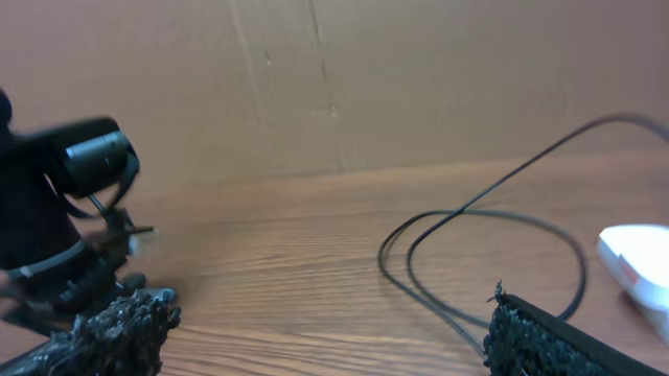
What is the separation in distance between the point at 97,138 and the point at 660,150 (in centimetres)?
72.1

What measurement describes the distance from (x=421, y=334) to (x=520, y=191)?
279 millimetres

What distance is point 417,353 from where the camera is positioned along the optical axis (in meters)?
0.282

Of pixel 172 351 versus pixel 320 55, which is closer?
pixel 172 351

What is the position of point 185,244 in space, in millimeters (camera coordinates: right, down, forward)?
(-223, 89, 516)

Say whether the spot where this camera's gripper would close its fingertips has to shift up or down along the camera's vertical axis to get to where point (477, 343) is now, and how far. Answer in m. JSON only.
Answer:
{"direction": "down", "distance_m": 0.095}

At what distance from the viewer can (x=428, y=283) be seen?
349 mm

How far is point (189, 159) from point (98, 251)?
41.5 cm

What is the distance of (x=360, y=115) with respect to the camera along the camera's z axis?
59.1 centimetres

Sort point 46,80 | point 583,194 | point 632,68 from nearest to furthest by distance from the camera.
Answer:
point 583,194, point 632,68, point 46,80

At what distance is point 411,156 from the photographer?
60.3 centimetres

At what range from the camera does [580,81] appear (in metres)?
0.497

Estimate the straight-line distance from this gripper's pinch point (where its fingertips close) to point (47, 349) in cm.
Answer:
6.2

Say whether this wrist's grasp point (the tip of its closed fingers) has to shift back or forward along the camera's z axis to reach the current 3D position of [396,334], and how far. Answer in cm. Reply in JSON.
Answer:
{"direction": "forward", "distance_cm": 20.8}

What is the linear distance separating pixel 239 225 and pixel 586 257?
45.2 cm

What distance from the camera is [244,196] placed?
63.4 cm

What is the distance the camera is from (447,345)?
11.16 inches

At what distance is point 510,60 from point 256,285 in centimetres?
48.1

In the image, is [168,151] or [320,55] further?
[168,151]

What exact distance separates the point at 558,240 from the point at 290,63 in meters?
0.467

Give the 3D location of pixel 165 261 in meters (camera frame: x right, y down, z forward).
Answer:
(-0.238, 0.108, 0.484)

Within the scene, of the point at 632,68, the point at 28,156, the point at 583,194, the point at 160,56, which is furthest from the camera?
the point at 160,56

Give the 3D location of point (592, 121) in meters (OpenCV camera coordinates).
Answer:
(0.401, -0.100, 0.517)

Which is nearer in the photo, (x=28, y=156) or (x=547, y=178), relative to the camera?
(x=28, y=156)

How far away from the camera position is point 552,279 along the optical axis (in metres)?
0.323

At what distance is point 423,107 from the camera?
1.842ft

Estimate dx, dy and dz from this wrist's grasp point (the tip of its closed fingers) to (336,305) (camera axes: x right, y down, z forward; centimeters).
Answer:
(0.5, 8.7, 25.3)
